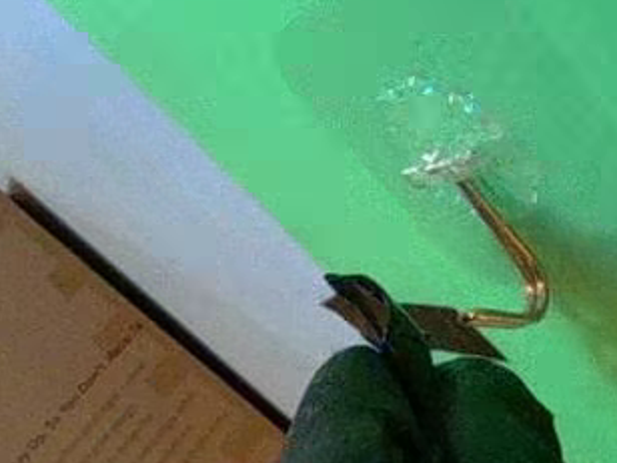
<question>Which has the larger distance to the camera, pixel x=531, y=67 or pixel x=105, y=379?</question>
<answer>Pixel x=105, y=379.</answer>
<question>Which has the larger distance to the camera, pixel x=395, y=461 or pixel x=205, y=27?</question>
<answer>Pixel x=205, y=27.</answer>
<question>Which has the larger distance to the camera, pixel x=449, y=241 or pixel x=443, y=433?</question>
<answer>Pixel x=449, y=241.</answer>
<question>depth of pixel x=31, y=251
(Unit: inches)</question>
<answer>~21.9 inches.</answer>
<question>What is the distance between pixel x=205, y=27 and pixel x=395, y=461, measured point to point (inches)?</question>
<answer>~3.0 inches.</answer>
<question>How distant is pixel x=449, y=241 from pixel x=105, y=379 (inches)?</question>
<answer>~19.1 inches.</answer>
